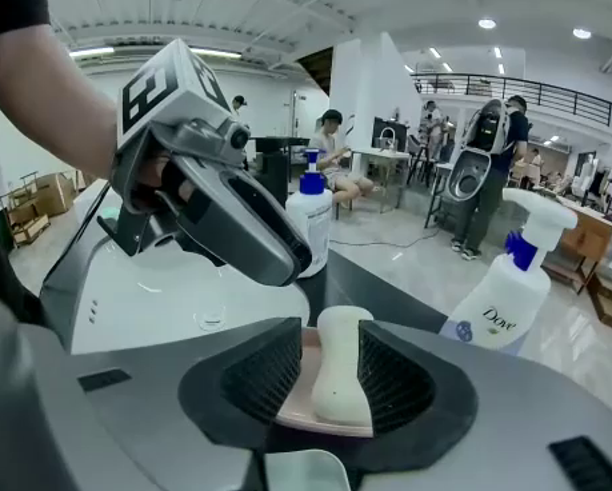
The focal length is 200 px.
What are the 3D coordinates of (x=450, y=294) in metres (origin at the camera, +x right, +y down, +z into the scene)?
(1.039, 0.386, 1.262)

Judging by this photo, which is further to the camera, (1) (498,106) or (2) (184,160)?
(1) (498,106)

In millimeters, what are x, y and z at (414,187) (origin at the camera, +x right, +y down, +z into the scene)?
(1619, -852, 2684)

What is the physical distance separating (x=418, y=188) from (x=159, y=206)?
10.453 feet

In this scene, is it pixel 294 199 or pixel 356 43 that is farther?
pixel 356 43

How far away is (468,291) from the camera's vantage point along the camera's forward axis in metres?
1.26

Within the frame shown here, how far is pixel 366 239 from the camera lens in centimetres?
194.6

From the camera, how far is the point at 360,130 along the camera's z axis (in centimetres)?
265.2

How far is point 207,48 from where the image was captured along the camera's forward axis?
260.5cm

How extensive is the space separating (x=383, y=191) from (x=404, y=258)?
4.063 ft

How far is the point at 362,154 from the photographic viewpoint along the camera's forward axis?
2480 millimetres

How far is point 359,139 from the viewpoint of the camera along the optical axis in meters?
2.72

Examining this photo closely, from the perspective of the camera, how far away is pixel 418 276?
145.2 centimetres

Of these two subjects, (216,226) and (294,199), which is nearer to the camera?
(216,226)

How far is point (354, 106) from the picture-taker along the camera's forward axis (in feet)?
9.02

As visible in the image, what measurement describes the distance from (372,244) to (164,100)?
1.92 m

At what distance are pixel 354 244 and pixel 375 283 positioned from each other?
161.4 centimetres
